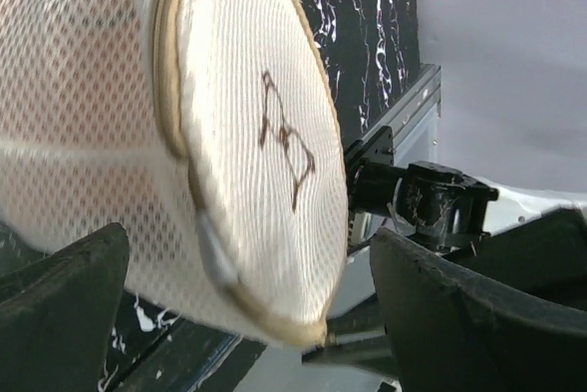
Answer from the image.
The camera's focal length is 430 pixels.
the brown embroidered bra emblem less than 2 cm from the end effector fingertips
(yes/no)
Answer: no
